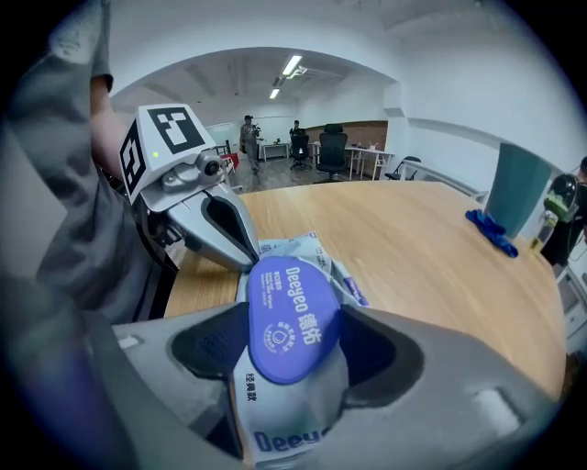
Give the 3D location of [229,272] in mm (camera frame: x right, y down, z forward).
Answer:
(-86, 47, 166)

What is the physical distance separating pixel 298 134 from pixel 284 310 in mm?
4181

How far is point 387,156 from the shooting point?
2141 millimetres

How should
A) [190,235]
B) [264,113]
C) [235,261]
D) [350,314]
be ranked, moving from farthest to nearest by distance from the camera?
[264,113] → [235,261] → [190,235] → [350,314]

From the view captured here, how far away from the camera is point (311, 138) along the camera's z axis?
472.0 cm

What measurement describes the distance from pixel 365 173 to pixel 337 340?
373.7 centimetres

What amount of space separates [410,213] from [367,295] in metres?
0.26

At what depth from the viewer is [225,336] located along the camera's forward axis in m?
0.07

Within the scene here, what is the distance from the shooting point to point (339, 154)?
7.079 feet

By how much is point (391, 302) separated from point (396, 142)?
308.1 centimetres

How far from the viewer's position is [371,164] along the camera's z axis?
274.6 centimetres

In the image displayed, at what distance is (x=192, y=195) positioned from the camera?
0.12 meters

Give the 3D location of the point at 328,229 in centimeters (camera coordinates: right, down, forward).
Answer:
(5.5, -1.1, 22.8)

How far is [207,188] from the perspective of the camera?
14.0cm

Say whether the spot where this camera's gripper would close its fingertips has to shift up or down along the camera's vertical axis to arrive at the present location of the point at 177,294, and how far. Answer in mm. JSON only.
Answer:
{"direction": "down", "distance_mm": 22}

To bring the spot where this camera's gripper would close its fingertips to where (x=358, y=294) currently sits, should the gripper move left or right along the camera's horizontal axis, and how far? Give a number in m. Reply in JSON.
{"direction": "right", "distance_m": 0.061}

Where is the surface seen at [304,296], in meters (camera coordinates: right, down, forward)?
(0.007, 0.050, 0.109)

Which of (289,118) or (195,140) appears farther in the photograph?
(289,118)

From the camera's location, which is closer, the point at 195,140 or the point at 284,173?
the point at 195,140

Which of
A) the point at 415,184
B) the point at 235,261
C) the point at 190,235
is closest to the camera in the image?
the point at 190,235

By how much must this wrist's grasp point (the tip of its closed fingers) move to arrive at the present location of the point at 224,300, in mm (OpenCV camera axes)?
(-72, 19, 28)

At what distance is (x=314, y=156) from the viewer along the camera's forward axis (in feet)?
15.05

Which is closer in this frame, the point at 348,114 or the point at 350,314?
the point at 350,314

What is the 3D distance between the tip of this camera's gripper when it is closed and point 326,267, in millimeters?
49

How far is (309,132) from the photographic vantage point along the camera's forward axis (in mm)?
4683

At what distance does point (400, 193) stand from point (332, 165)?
2189 mm

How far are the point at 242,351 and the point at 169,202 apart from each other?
14.1 centimetres
